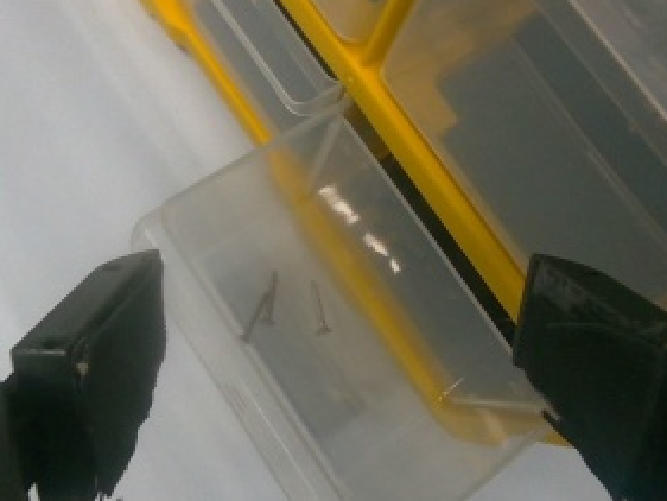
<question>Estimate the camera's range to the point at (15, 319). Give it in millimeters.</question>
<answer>Roughly 225mm.</answer>
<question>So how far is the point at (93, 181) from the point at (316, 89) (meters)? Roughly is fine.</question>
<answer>About 0.14m, straight-line.</answer>
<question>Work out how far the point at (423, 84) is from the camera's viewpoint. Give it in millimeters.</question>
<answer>That's 154mm.</answer>
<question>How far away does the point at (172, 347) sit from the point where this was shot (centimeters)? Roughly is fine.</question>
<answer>The point at (172, 347) sits about 24cm away.</answer>
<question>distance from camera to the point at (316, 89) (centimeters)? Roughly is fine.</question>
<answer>That's 17cm.</answer>
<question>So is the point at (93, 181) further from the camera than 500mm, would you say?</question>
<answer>No</answer>
